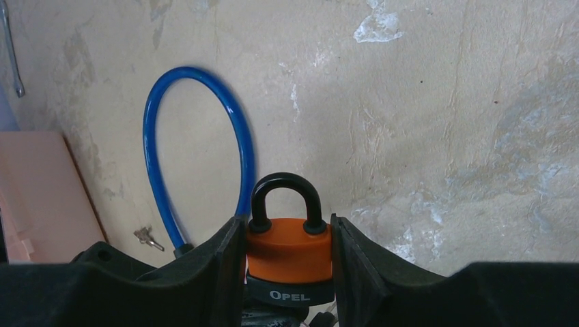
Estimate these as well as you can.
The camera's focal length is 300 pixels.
### is the spot at pixel column 246, row 178 behind the spot at pixel column 14, row 53 depth-wise
Reply YES or NO.
NO.

### Camera-to-spot at pixel column 5, row 137 range? No need to be exact.
44 cm.

### Range to the spot at pixel column 67, row 200? No need to be exact.
47 cm.

### How far away from the viewer does the spot at pixel column 224, row 73 sit? No need to be exact.
28 cm.

### Depth reading at the spot at pixel column 254, row 92? No need to be exact.
26 cm.

### the depth at the spot at pixel column 302, row 216? No need to be exact.
27 cm.

### need distance the spot at pixel column 5, row 137 to the spot at pixel column 254, row 92
No need to be exact.
43 cm.

